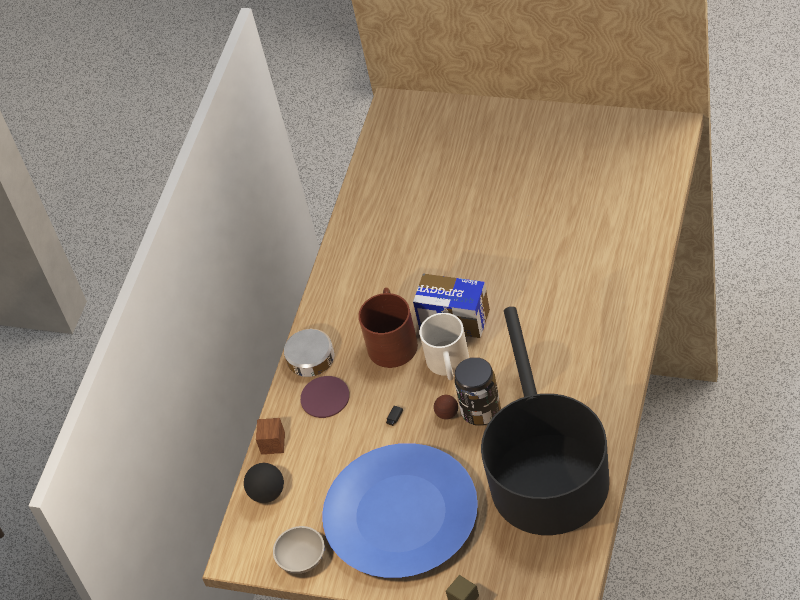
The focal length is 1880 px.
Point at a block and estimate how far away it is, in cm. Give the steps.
Pixel: (270, 436)
Edge pixels: (270, 418), (270, 453)
Size in the image = 453 - 418 = 35 px
True size ~ 5.9 cm
Depth = focal length * true size / size in the image = 1880 * 5.9 / 35 = 316.9 cm
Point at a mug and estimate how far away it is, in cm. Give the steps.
Pixel: (443, 343)
Edge pixels: (424, 351), (465, 342)
Size in the image = sqrt((465 - 424)**2 + (351 - 342)**2) = 42 px
True size ~ 7.1 cm
Depth = focal length * true size / size in the image = 1880 * 7.1 / 42 = 317.8 cm
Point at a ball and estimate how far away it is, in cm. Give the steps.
Pixel: (263, 482)
Edge pixels: (244, 483), (283, 483)
Size in the image = 283 - 244 = 39 px
True size ~ 6.4 cm
Depth = focal length * true size / size in the image = 1880 * 6.4 / 39 = 308.5 cm
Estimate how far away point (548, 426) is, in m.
3.10
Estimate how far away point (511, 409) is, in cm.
303.7
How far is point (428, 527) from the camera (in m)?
3.04
